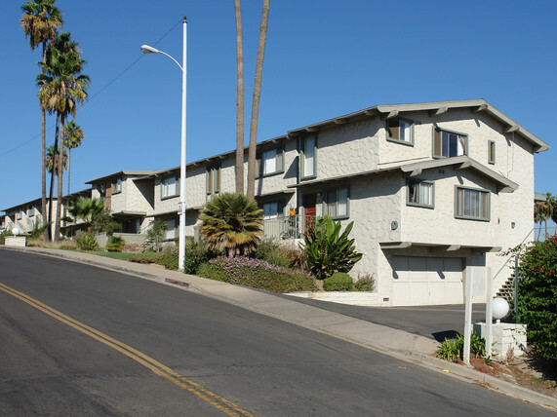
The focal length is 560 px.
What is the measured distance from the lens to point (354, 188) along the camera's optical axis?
24167 mm

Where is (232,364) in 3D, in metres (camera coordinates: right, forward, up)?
(-0.74, 9.05, -2.54)

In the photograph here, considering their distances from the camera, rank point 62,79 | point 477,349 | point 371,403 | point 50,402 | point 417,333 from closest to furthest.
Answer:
point 50,402, point 371,403, point 477,349, point 417,333, point 62,79

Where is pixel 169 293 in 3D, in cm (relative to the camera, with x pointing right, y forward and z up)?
(-322, 1643, -252)

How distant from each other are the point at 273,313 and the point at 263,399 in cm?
794

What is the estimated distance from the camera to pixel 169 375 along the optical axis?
8045 mm

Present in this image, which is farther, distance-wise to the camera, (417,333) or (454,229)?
(454,229)

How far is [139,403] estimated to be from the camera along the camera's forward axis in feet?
22.0

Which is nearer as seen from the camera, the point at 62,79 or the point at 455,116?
the point at 455,116

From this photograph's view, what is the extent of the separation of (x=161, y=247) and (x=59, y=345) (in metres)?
25.3

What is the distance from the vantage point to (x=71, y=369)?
7.92 meters

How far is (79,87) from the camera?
126 feet

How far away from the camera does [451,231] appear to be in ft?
78.4

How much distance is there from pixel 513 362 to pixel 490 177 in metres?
15.5

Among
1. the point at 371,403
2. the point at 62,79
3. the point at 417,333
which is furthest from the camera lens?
the point at 62,79

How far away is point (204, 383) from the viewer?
7.83 meters

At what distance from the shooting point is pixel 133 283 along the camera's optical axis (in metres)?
18.1

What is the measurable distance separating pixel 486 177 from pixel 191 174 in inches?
741

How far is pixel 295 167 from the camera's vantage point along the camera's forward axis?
91.1ft

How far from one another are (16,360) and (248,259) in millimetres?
12895

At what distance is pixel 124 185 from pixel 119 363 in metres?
34.1

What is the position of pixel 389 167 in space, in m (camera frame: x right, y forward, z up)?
(4.57, 23.05, 1.70)

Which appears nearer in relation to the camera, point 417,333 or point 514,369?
point 514,369
